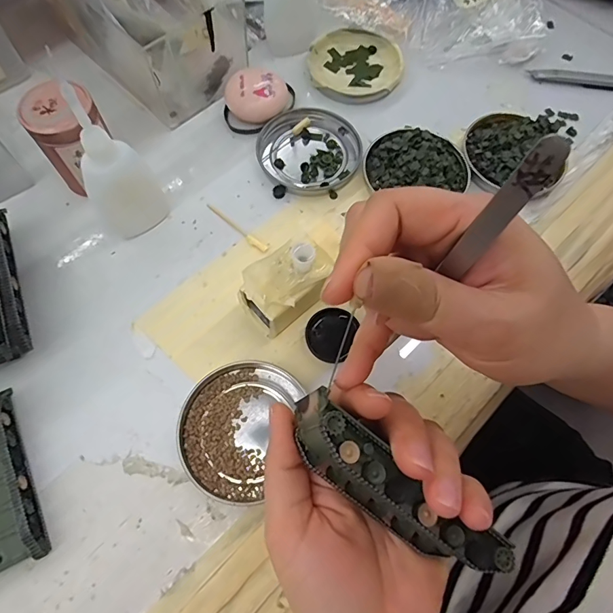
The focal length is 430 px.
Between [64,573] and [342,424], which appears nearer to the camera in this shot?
[342,424]

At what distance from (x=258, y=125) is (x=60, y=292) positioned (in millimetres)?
193

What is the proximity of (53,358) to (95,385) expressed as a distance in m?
0.034

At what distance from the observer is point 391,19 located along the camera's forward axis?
1.260 ft

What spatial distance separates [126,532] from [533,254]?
0.812 ft

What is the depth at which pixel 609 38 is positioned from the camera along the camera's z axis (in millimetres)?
402

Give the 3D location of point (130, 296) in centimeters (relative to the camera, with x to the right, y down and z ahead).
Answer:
(-11.9, -0.6, 29.2)

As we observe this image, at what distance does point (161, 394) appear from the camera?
26.6 cm

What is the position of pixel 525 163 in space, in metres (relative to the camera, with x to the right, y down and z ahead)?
(0.066, -0.043, 0.130)

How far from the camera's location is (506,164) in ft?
1.078

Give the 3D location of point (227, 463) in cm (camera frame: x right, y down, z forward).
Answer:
(-4.6, 9.2, 25.1)

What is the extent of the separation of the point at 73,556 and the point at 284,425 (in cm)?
14.6

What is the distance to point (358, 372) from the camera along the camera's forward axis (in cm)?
17.9

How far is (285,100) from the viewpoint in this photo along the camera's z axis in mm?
344

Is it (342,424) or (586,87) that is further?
(586,87)

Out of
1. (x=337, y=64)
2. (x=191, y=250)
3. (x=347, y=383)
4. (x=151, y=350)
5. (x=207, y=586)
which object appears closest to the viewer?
(x=347, y=383)

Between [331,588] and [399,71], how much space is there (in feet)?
1.220

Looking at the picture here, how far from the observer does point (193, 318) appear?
11.27 inches

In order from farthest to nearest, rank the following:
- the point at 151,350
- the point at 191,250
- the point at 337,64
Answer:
the point at 337,64
the point at 191,250
the point at 151,350

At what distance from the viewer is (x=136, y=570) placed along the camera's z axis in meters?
0.231

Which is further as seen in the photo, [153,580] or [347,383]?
[153,580]

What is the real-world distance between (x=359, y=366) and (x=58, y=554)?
0.198 meters

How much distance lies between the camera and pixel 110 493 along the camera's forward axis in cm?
24.6
